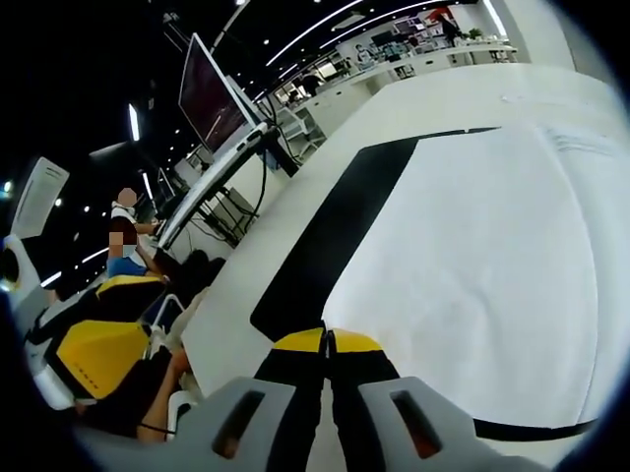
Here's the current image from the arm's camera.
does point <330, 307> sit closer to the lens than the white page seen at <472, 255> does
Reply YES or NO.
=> NO.
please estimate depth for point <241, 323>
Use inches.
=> About 8.4 in.
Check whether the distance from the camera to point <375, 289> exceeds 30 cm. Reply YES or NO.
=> NO.
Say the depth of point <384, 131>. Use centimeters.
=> About 34.3 cm.
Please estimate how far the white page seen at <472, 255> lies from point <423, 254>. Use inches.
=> About 1.5 in.
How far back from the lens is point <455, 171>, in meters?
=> About 0.172 m.
